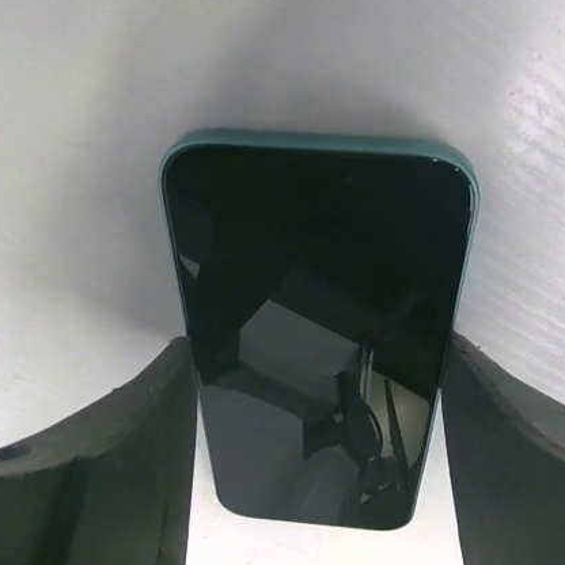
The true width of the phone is 69 millimetres.
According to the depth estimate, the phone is 124 millimetres from the camera.
